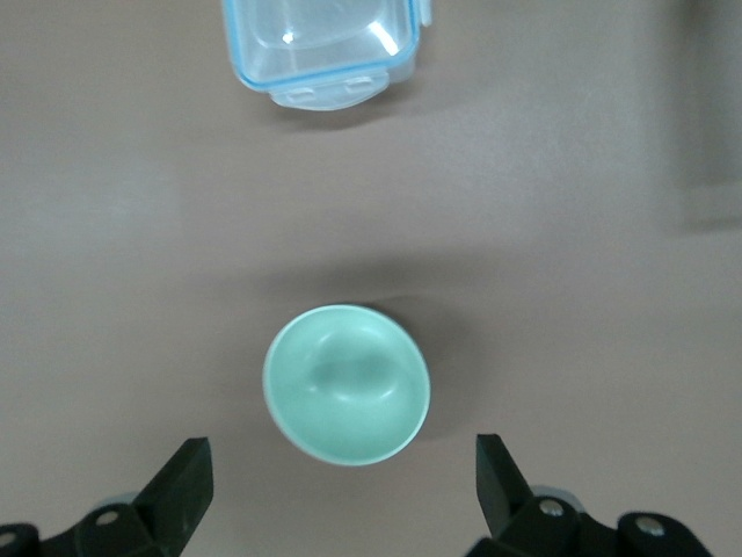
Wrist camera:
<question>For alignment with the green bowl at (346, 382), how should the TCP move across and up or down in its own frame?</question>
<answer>0.012 metres to the left / 0.059 metres down</answer>
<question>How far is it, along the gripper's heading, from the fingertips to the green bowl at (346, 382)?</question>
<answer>0.234 metres</answer>
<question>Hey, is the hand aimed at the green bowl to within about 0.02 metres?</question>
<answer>No</answer>
